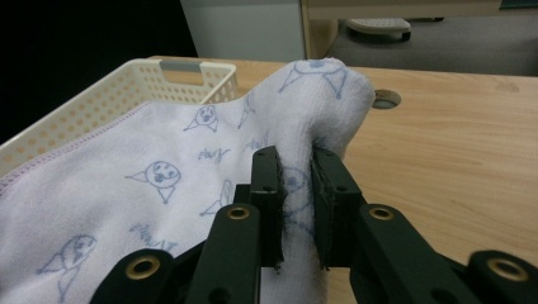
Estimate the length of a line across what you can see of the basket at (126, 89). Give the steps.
Real span ≈ 27.5 cm
Edges: (17, 134), (231, 63)
Span in the image = √((231 − 17)² + (134 − 63)²) = 225 px
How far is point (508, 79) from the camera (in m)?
0.367
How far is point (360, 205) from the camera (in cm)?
7.3
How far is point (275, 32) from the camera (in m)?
1.440
